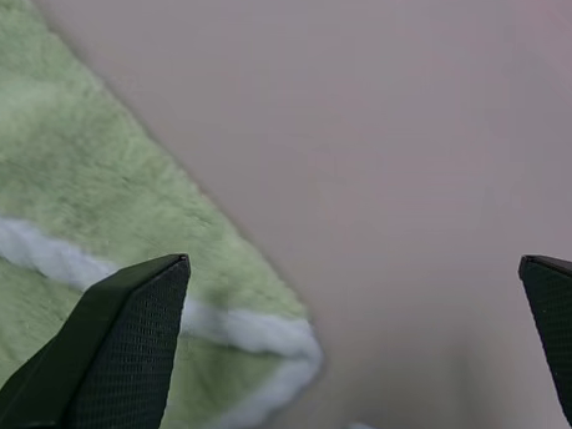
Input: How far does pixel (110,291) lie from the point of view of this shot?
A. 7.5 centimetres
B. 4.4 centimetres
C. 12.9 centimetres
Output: A. 7.5 centimetres
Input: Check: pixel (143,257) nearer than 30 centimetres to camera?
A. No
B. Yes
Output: B. Yes
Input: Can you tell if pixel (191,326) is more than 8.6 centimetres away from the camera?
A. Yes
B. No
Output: A. Yes
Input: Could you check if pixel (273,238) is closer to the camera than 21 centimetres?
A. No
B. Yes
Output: B. Yes
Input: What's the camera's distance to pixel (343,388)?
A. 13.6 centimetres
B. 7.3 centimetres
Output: A. 13.6 centimetres
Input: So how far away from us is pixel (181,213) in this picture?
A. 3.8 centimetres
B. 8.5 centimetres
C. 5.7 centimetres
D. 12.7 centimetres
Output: D. 12.7 centimetres
